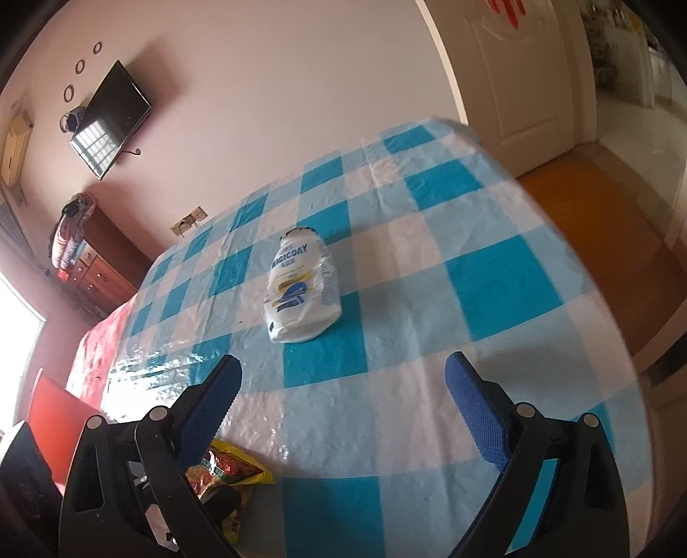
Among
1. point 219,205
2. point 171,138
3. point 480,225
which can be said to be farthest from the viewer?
point 219,205

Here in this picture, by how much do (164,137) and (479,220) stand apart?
1.610 meters

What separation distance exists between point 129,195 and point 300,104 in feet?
4.334

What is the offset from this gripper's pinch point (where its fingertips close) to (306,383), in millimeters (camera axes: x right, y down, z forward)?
(-24, 22, 17)

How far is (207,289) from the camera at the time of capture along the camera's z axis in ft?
0.866

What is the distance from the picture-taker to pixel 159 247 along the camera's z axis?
1.656 metres

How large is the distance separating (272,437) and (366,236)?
0.154 m

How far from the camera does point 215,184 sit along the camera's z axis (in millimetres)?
1327

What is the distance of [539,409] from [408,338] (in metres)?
0.079

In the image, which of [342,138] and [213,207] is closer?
[342,138]

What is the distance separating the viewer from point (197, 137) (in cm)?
108.4

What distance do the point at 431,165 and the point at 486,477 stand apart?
0.240m

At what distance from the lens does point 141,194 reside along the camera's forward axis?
4.238 feet

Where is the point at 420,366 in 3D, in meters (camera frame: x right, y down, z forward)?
(0.037, 0.041, 0.124)

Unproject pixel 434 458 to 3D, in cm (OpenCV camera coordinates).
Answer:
(3.9, 7.8, 9.4)

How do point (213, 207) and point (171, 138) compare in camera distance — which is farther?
point (213, 207)

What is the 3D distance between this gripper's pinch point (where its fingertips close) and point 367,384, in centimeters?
1.9

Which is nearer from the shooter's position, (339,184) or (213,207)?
(339,184)

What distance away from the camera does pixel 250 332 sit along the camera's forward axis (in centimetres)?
19.2

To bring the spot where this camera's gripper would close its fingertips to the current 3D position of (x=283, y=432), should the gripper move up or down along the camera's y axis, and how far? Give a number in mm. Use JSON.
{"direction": "down", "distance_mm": 49}

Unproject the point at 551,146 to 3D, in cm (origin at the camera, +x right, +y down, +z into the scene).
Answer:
(97.6, -65.5, 83.8)

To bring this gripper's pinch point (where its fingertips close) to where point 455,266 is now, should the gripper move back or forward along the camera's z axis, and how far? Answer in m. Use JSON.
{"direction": "forward", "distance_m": 0.020}

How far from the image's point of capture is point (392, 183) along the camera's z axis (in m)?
0.226

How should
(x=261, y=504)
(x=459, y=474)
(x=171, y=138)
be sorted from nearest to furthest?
(x=459, y=474)
(x=261, y=504)
(x=171, y=138)

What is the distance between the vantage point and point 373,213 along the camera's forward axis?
0.212 meters

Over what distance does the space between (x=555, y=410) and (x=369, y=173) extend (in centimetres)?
25.5

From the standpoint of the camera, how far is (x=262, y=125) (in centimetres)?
109.1
